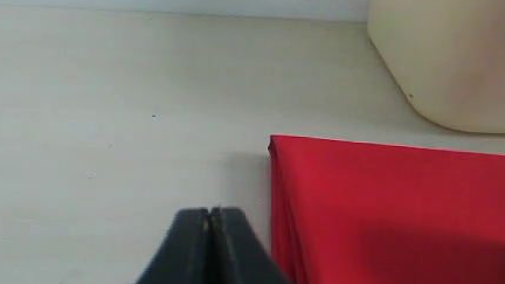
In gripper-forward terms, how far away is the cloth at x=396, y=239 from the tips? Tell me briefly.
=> About 19.7cm along the axis.
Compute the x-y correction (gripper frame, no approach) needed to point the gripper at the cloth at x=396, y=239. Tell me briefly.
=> It's 11.4cm to the right and 13.1cm down.
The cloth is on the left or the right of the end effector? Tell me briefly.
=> Right, no doubt.
